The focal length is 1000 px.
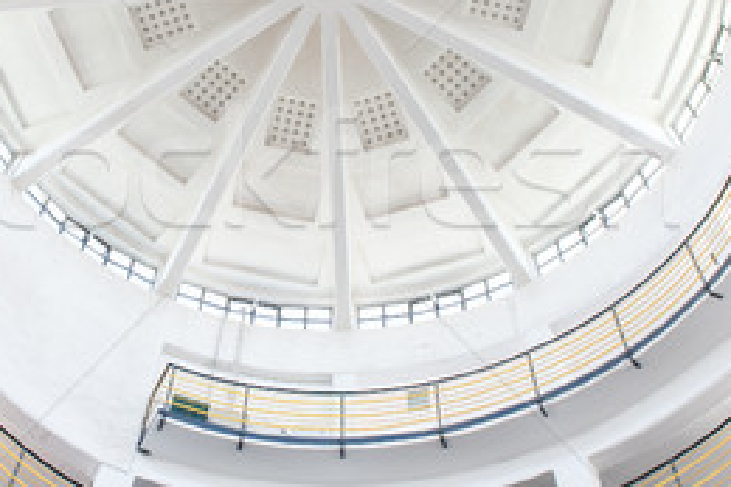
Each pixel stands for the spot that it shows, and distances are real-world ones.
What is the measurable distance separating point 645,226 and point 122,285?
925 cm

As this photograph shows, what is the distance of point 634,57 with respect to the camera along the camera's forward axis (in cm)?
1840

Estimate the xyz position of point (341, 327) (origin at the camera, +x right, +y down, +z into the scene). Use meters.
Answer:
(-0.48, 1.56, 18.98)

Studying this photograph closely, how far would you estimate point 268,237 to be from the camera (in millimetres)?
20343

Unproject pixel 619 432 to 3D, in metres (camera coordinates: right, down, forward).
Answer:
(3.63, 2.68, 15.00)

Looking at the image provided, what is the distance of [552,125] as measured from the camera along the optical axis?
19828 millimetres

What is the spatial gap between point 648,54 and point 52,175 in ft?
36.5

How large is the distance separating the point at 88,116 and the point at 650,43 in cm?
1037

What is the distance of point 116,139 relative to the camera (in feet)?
63.5

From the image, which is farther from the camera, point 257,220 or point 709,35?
point 257,220

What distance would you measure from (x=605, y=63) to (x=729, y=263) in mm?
5931

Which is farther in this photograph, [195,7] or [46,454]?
[195,7]

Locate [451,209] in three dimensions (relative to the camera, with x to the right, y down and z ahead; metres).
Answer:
(1.71, -0.71, 20.46)

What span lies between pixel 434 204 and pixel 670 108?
5054mm

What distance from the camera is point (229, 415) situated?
56.3ft

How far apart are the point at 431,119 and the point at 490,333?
408 cm

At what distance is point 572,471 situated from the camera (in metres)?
14.9

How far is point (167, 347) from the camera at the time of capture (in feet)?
58.2

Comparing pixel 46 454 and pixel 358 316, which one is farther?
pixel 358 316

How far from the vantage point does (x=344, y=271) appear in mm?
18878

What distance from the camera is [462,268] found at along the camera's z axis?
20.0 m
